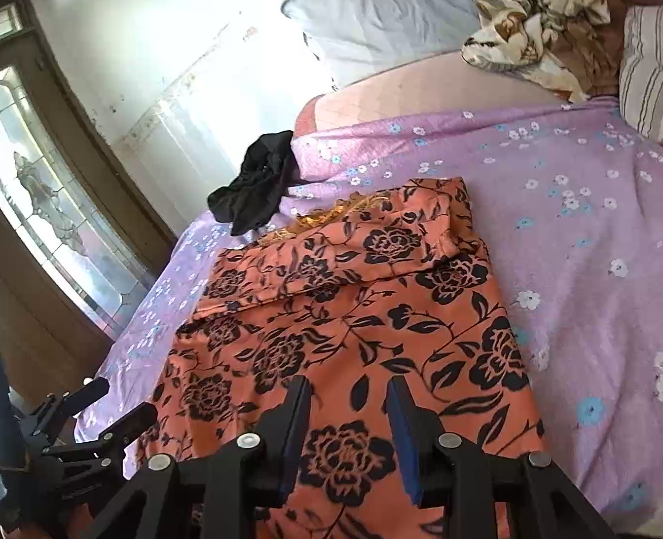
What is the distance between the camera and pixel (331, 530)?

6.3 inches

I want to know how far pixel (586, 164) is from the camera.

12.7 inches

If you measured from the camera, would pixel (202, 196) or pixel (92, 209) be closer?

pixel (92, 209)

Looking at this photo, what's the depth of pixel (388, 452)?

7.2 inches

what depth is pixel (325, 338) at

11.7 inches

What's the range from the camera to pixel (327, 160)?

28.3 inches

